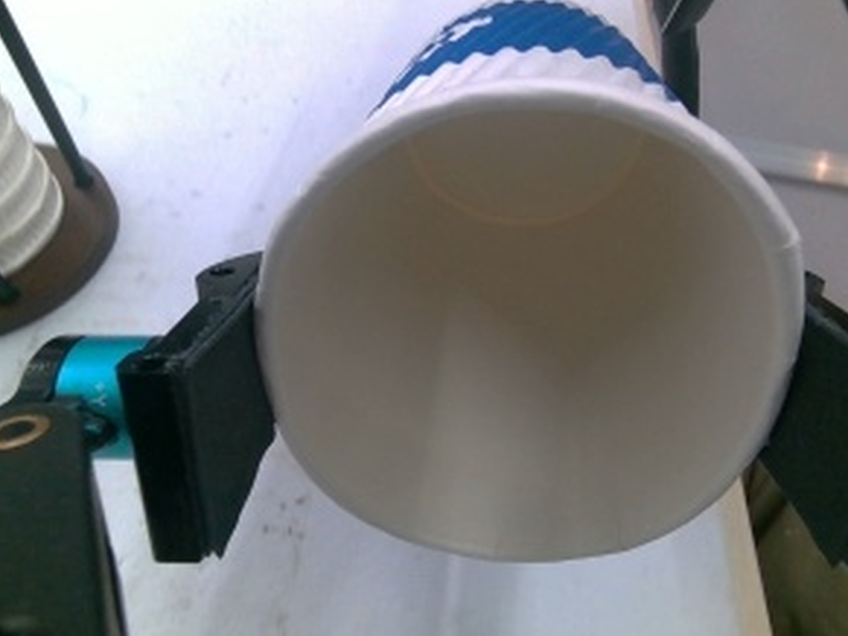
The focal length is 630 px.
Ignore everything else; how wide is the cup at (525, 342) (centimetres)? 7.1 centimeters
